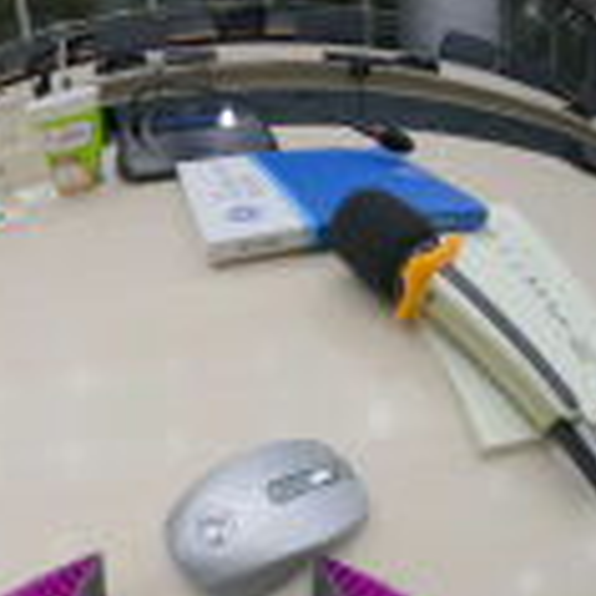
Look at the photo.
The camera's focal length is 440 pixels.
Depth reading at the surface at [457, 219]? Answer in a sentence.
From the viewpoint of this photo, the surface at [457, 219] is 420 millimetres away.

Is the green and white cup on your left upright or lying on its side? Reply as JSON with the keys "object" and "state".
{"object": "green and white cup", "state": "upright"}

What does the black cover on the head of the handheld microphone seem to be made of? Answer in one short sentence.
It seems to be made of foam.

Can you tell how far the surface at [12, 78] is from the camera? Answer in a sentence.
The depth at the surface at [12, 78] is 2771 millimetres.

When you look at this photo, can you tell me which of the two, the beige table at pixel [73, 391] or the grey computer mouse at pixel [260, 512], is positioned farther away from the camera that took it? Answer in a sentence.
Between the grey computer mouse at pixel [260, 512] and the beige table at pixel [73, 391], the one that lies farther from the camera is the beige table.

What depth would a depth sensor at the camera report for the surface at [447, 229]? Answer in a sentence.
Along the camera's viewing axis, the surface at [447, 229] is 424 millimetres out.

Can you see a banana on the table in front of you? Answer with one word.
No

